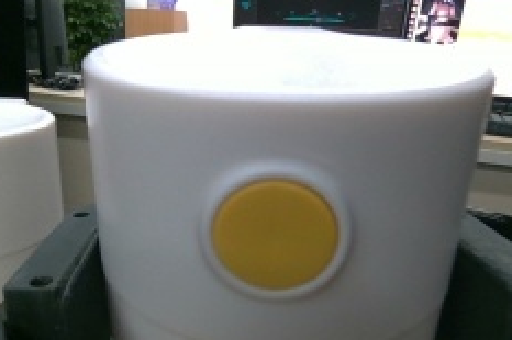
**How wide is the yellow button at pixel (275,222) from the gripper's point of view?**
0.6 inches, roughly.

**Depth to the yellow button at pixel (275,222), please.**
Somewhere near 2.2 inches.

